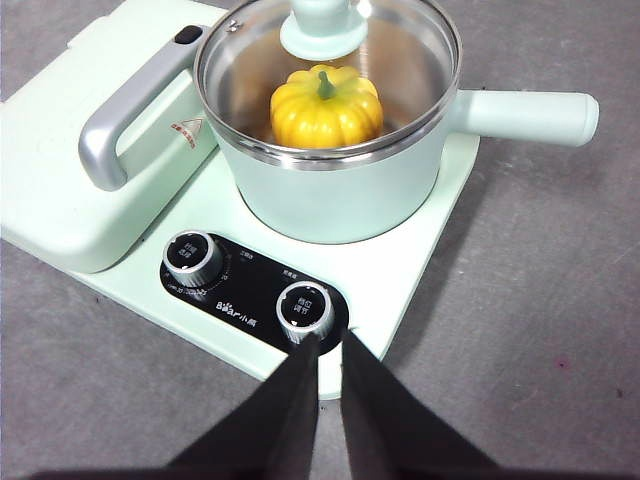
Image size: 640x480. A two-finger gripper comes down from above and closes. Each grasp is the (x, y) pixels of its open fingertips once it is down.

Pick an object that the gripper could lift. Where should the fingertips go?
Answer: [[252, 327], [357, 292]]

